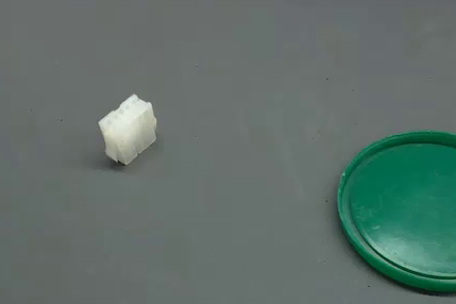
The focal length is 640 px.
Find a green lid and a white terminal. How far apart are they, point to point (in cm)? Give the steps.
Green lid: at (437, 208), depth ~ 29.1 cm
White terminal: at (129, 129), depth ~ 31.6 cm
Gap in the image plane ~ 14.9 cm
Depth gap = 31.6 - 29.1 = 2.5 cm
Total distance = sqrt(gap in the image plane**2 + depth gap**2) = sqrt(14.9**2 + 2.5**2) = 15.1 cm
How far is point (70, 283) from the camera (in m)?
0.285
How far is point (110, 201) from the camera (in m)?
0.311
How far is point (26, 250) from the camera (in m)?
0.296
